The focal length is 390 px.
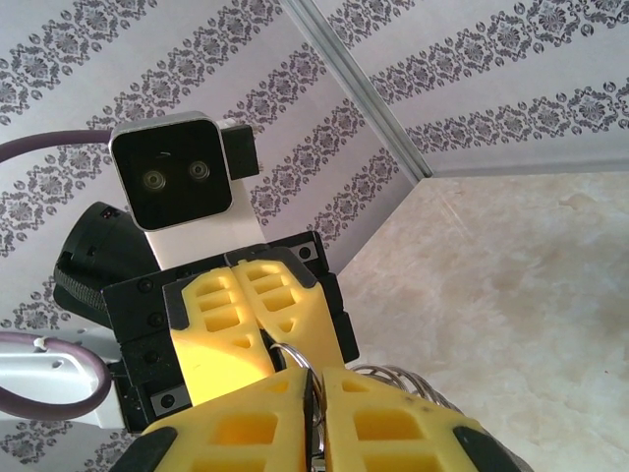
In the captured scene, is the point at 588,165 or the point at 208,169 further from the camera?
the point at 588,165

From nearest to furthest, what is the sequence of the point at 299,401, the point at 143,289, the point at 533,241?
the point at 299,401, the point at 143,289, the point at 533,241

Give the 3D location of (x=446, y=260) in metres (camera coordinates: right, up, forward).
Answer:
(0.204, -0.031, 0.596)

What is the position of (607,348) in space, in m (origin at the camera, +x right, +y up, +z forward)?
(0.270, -0.100, 0.353)

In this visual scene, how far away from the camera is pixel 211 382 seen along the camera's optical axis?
11.1cm

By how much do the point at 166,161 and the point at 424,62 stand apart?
2.002 ft

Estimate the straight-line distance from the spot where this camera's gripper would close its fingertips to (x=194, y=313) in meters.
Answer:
0.053

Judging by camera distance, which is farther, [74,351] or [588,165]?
[588,165]

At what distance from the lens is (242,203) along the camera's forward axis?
181 mm

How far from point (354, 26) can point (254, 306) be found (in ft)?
2.324

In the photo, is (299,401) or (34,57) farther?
(34,57)

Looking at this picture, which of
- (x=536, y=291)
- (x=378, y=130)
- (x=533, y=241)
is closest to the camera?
(x=536, y=291)

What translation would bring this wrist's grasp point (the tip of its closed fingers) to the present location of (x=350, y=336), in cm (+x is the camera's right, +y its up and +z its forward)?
(1.7, -1.2, 9.7)

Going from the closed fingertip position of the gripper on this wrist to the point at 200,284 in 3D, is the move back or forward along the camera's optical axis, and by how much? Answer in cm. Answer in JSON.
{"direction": "forward", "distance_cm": 5.0}

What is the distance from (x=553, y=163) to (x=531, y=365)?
1.204ft

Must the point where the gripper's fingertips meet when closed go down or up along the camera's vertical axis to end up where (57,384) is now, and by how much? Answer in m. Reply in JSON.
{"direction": "down", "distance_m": 0.063}

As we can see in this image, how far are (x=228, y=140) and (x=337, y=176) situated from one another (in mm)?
667

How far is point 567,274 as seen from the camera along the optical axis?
436mm

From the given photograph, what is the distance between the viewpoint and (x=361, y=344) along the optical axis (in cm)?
58.8

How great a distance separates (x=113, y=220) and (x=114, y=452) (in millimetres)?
667

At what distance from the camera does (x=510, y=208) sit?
1.907ft

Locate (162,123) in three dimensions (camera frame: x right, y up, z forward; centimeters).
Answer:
(-6.1, 4.6, 15.3)

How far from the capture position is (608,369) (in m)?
0.340

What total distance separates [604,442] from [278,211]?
0.603m

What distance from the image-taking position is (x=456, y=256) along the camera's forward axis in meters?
0.586

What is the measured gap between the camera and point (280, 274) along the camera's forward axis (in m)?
0.143

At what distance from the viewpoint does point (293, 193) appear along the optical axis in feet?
2.582
